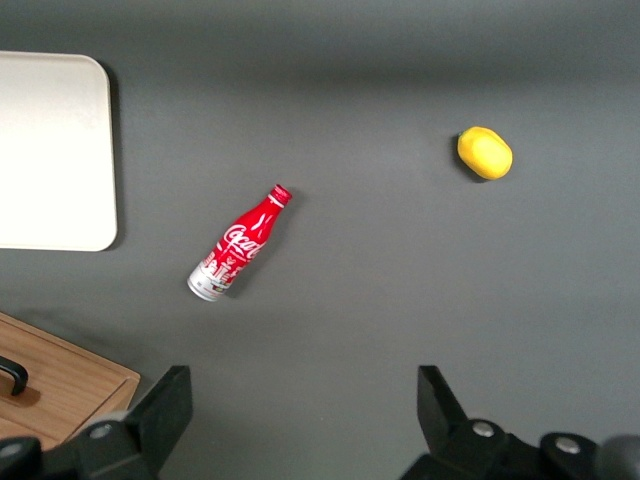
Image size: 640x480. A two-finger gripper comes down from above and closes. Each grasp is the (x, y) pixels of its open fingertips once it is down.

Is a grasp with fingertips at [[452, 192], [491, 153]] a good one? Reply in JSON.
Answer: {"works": false, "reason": "finger_hits_object"}

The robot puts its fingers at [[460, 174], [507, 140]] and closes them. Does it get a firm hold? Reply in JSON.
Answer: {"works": true}

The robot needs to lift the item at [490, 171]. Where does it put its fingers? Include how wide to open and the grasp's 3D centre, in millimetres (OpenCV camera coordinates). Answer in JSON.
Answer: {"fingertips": [[461, 172], [500, 134]], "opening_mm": 74, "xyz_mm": [220, -123, 539]}

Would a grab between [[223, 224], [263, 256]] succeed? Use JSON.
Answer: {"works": true}

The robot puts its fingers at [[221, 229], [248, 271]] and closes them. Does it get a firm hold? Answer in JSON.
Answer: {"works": true}

